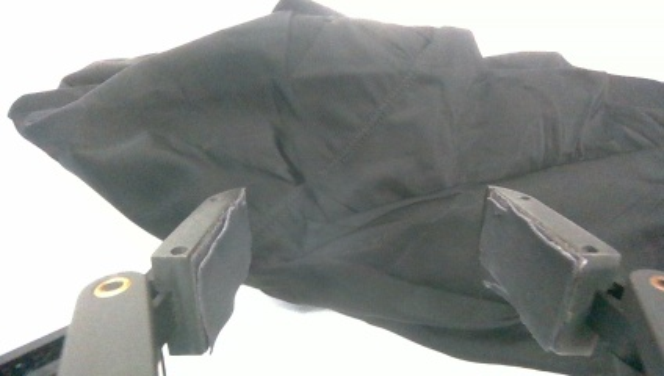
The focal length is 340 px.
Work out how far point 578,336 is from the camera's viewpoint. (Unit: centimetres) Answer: It's roughly 7.1 cm from the lens.
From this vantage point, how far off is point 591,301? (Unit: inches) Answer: 2.7 in, roughly.
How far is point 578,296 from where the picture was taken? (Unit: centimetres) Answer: I'd say 6.9 cm.
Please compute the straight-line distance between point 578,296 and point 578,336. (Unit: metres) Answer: I'd say 0.009 m.
